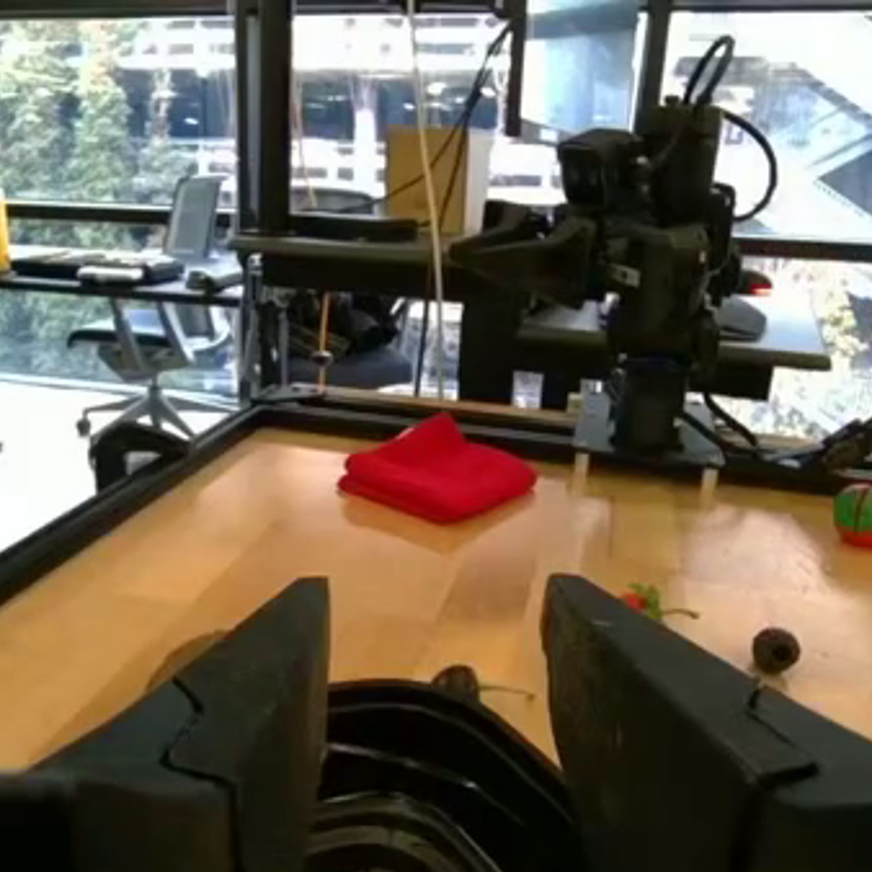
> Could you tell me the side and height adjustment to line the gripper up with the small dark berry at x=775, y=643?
About 207 millimetres right and 182 millimetres down.
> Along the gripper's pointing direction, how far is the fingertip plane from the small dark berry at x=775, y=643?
Around 290 millimetres to go.
